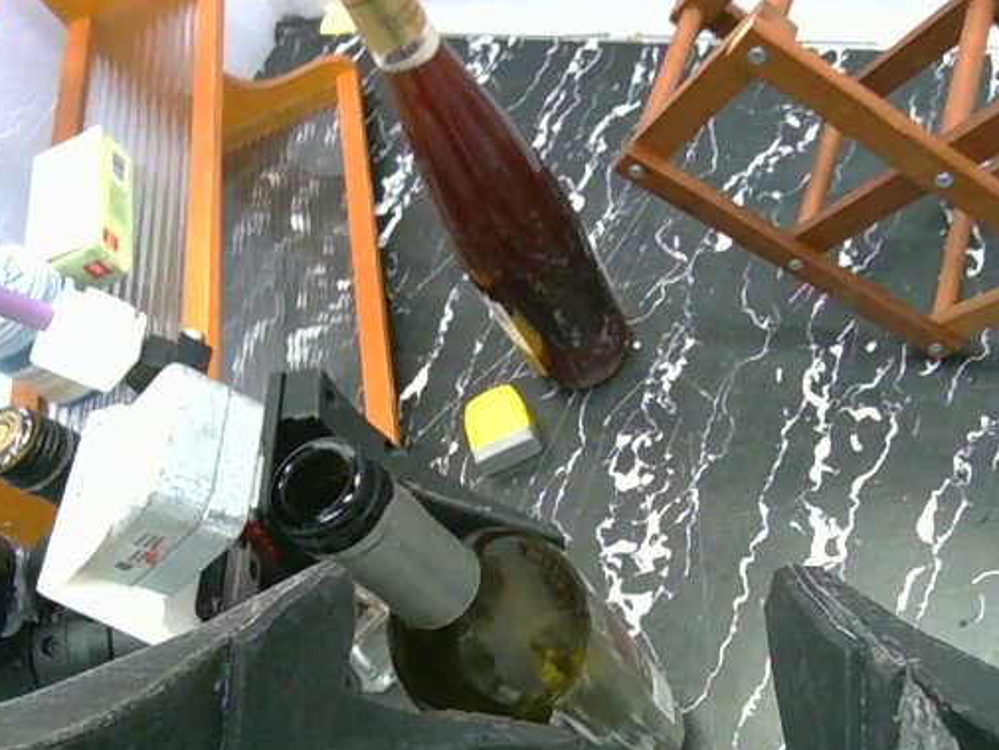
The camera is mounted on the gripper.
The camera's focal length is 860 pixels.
0.098 metres of clearance, enough for the small yellow block at (503, 424)?
Yes
